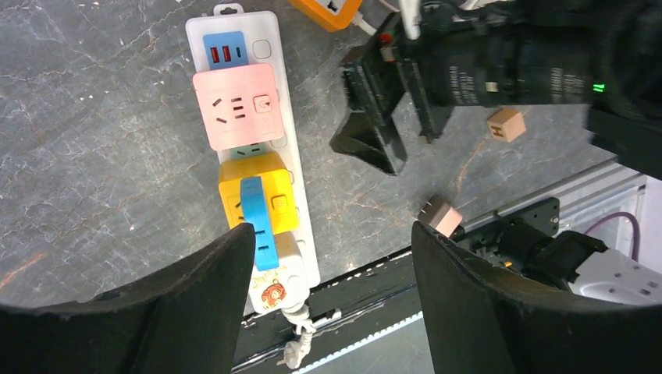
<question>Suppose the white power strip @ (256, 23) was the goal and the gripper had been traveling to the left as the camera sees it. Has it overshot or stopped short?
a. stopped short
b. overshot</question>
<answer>a. stopped short</answer>
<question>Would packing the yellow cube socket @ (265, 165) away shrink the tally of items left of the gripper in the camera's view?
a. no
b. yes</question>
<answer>b. yes</answer>
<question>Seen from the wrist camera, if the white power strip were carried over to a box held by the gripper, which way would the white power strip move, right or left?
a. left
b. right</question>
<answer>b. right</answer>
